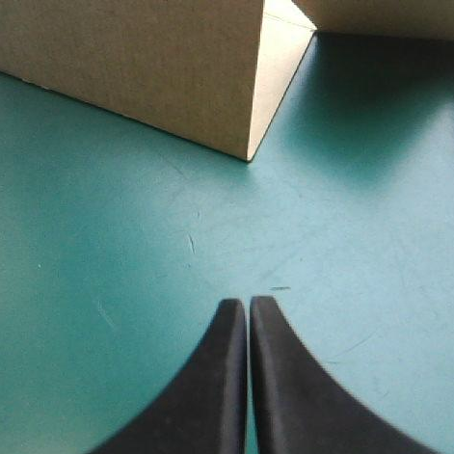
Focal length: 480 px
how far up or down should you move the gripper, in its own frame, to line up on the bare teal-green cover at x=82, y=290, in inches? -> It's 2 inches down.
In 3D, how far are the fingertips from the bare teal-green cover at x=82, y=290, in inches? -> The bare teal-green cover at x=82, y=290 is 6 inches away.
